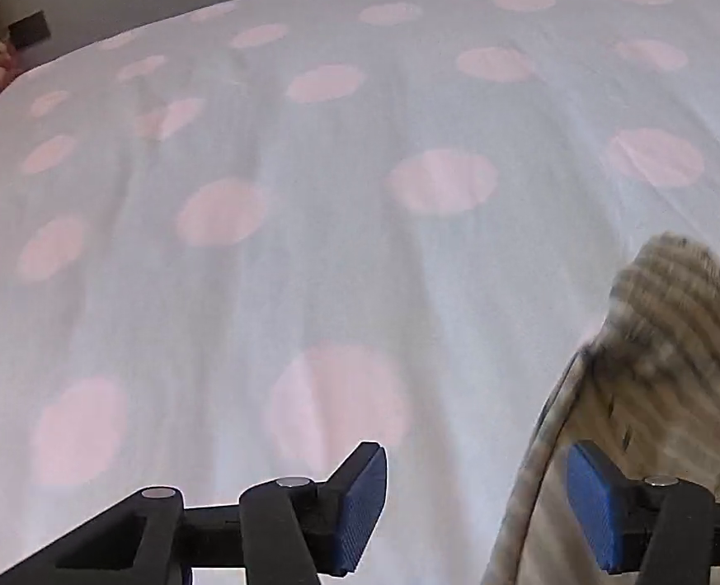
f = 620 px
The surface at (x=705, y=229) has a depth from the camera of 32.9 cm.
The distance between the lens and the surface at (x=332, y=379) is 30.8 cm.
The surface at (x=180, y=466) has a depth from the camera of 28.9 cm.
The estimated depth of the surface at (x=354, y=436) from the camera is 28.2 cm.
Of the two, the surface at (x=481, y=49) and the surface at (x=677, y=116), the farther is the surface at (x=481, y=49).
